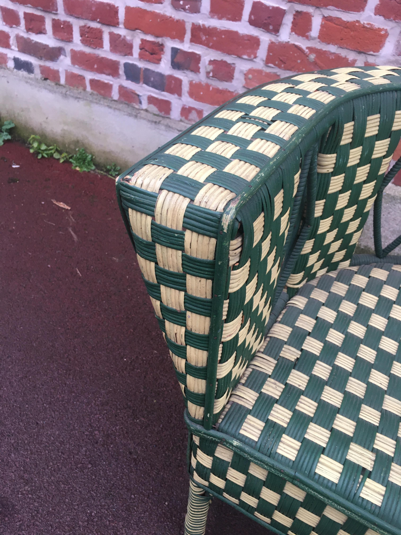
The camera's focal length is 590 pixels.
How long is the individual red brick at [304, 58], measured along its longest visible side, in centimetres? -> Approx. 21 cm
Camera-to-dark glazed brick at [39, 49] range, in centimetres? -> Approx. 179 cm
